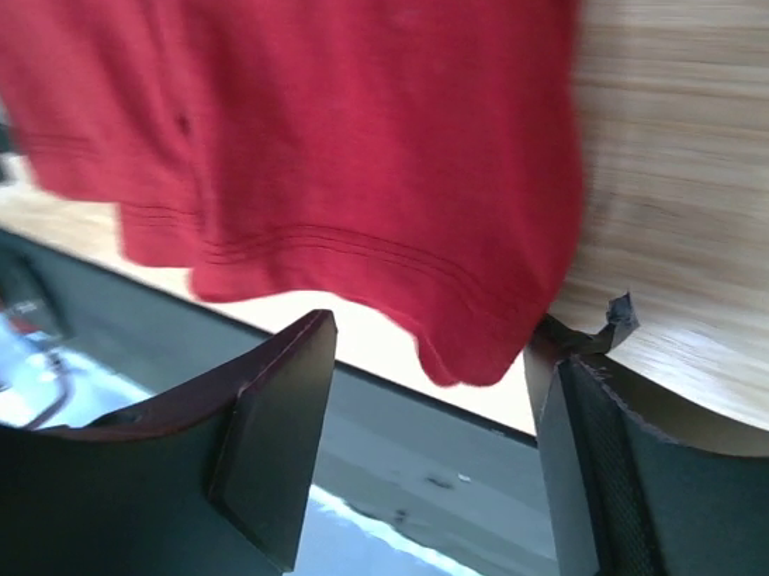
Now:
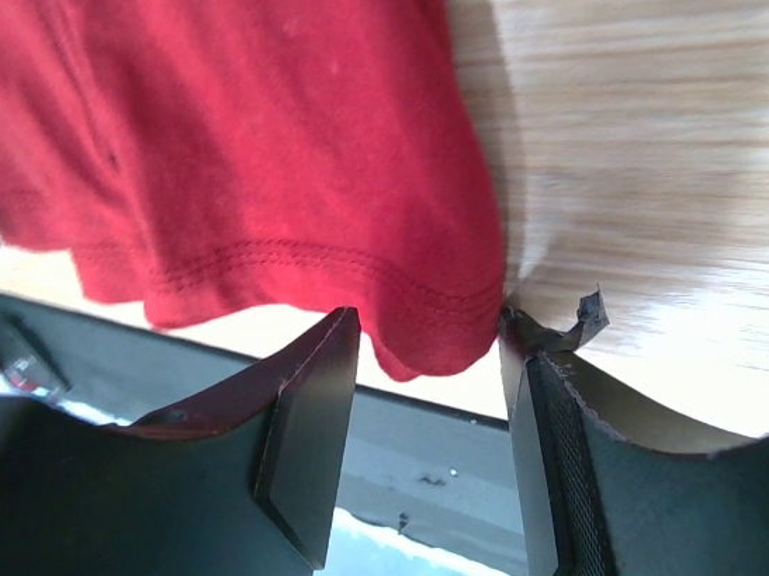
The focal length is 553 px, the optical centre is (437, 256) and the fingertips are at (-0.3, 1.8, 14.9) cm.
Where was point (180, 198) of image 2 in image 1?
[247, 172]
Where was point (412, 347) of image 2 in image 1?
[463, 352]
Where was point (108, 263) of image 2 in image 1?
[155, 225]
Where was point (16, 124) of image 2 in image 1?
[79, 71]
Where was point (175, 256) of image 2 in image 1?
[233, 230]
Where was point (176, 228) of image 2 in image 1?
[238, 202]
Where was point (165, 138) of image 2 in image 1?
[242, 109]
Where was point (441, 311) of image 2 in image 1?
[503, 322]
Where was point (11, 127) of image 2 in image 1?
[74, 73]
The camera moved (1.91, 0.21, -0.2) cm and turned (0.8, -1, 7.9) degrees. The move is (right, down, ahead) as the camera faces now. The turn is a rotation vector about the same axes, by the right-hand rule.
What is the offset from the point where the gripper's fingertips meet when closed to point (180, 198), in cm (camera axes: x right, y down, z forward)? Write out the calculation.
Match in image 1: (247, 172)
Lens distortion: small
With the camera's turn undone = (247, 172) rotated by (-0.8, 1, -7.9) degrees = (249, 206)
Shift in x = 249 - 180 = 69 px
Pixels from centre = 249 - 437 = -188 px
Depth = (focal length * move right - pixels from centre * move ahead) / shift = (553 * 1.91 - (-188) * (-0.2)) / 69 = (1056.23 - 37.6) / 69 = 1018.63 / 69 = 14.8 cm
Right of the camera = (x - centre x) * depth / focal length = (180 - 437) * 14.8 / 553 = -6.9 cm
Down from the camera = (y - centre y) * depth / focal length = (198 - 256) * 14.8 / 553 = -1.6 cm
Offset = (right, down, depth) - fingertips = (-6.9, -1.6, 14.8) - (-0.3, 1.8, 14.9) = (-6.6, -3.4, -0.1) cm
Between the fingers? no
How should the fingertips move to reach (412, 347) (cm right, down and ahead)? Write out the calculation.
Match in image 1: (463, 352)
Lens distortion: small
With the camera's turn undone = (463, 352) rotated by (-0.8, 1, -7.9) degrees = (486, 355)
Shift in x = 486 - 412 = 74 px
Pixels from centre = 486 - 437 = 49 px
Depth = (focal length * move right - pixels from centre * move ahead) / shift = (553 * 1.91 - 49 * (-0.2)) / 74 = (1056.23 - (-9.8)) / 74 = 1066.03 / 74 = 14.4 cm
Right of the camera = (x - centre x) * depth / focal length = (412 - 437) * 14.4 / 553 = -0.7 cm
Down from the camera = (y - centre y) * depth / focal length = (347 - 256) * 14.4 / 553 = 2.4 cm
Offset = (right, down, depth) - fingertips = (-0.7, 2.4, 14.4) - (-0.3, 1.8, 14.9) = (-0.4, 0.6, -0.5) cm
Between the fingers? yes
